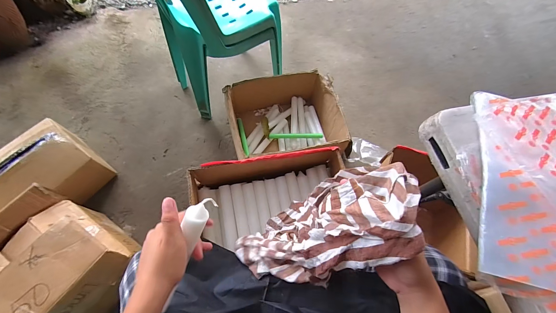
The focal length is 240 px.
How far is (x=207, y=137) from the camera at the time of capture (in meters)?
1.17

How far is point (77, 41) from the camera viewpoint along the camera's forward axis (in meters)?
1.36

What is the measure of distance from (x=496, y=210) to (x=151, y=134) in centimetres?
122.0

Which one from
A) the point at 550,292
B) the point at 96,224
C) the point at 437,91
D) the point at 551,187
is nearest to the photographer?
the point at 550,292

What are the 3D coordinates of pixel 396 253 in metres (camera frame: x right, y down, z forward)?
(0.127, 0.104, 0.262)

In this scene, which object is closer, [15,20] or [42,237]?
[42,237]

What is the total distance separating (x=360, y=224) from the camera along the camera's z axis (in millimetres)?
310

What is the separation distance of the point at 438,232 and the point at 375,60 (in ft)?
3.21

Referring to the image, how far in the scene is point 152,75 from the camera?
1.31 meters

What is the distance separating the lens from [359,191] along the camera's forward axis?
0.33 meters

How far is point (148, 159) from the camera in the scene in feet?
3.57

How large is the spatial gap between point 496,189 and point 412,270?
0.17 meters

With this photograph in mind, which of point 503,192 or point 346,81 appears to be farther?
point 346,81

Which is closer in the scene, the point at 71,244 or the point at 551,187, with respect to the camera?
the point at 551,187

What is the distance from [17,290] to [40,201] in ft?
0.88

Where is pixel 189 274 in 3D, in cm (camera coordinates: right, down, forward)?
(-16.7, 22.2, 45.9)

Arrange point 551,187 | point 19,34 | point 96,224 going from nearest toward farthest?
1. point 551,187
2. point 96,224
3. point 19,34

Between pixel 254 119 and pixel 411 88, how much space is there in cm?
79.3

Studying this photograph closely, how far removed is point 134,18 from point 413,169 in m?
1.70

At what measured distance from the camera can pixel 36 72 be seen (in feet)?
4.14

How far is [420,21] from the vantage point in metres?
1.61

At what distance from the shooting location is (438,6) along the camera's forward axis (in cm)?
170.1

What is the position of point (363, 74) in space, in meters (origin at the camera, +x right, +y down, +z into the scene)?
(0.489, -0.469, 1.400)
